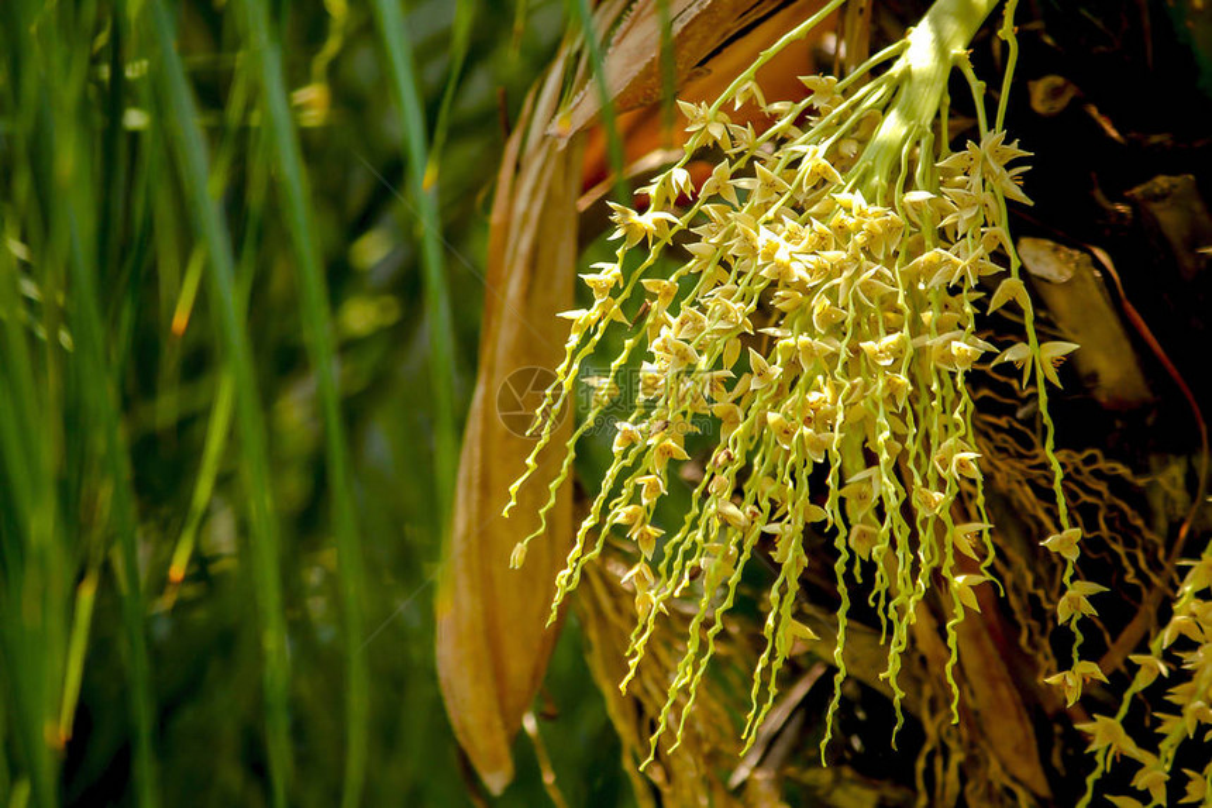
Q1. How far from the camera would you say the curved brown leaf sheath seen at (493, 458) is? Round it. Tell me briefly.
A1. Roughly 26 inches.

